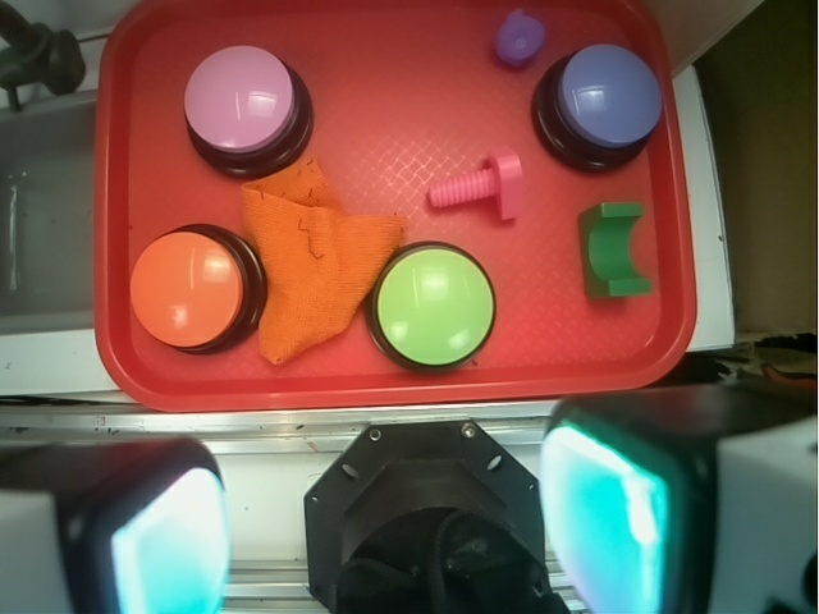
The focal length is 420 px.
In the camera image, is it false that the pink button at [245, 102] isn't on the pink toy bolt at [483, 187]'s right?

no

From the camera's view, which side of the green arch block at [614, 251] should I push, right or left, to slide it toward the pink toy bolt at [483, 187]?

right

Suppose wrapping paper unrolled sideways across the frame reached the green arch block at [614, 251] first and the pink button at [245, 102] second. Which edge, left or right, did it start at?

right

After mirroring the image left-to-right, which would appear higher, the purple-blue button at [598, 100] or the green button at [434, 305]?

the purple-blue button

